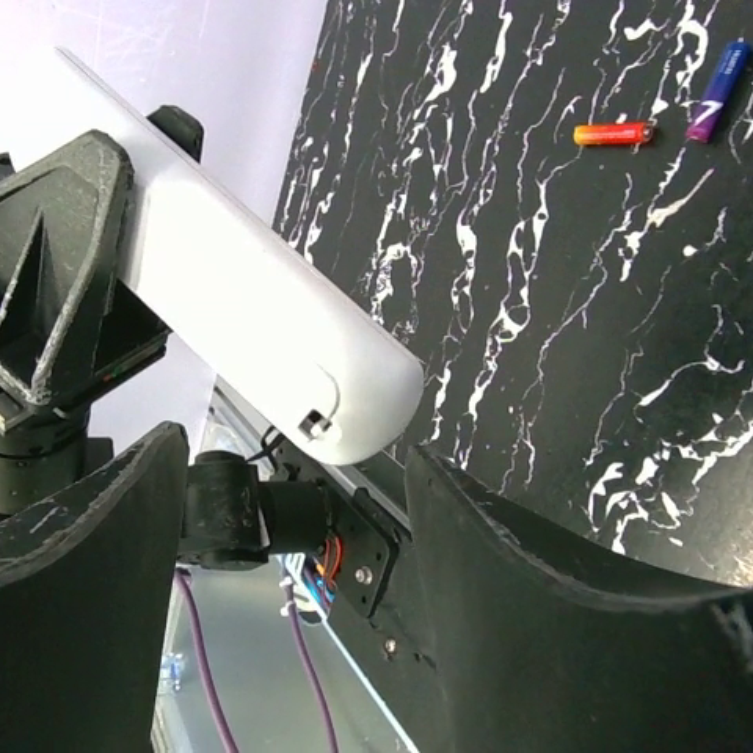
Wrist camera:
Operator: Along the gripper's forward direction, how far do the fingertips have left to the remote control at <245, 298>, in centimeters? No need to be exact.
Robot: About 3 cm.
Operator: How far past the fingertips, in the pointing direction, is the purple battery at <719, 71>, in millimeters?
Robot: Approx. 214 mm.
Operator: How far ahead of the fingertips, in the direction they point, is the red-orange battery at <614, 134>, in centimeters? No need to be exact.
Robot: About 23 cm.
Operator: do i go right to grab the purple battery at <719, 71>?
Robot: Yes.
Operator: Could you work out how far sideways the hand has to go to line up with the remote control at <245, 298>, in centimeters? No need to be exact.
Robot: My estimate is 1 cm left.
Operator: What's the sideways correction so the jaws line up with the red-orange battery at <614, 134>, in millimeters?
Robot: About 174 mm right.
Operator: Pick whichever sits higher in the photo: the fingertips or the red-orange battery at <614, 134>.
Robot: In the photo, the red-orange battery at <614, 134> appears higher than the fingertips.
